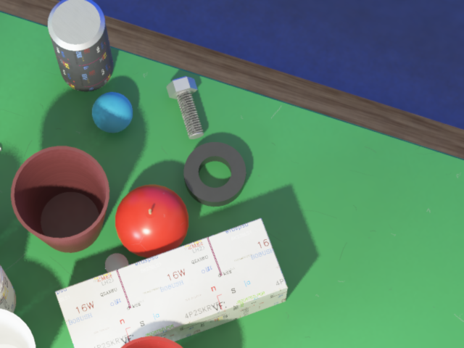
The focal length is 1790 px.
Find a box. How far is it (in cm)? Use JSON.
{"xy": [177, 291], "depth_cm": 165.4}
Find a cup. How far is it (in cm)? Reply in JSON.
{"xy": [61, 197], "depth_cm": 174.4}
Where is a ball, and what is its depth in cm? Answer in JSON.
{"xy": [112, 112], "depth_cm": 173.0}
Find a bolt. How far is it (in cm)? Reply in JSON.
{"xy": [186, 104], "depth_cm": 175.4}
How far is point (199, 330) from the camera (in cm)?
170.1
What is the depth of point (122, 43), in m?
2.748
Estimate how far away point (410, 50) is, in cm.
246.4
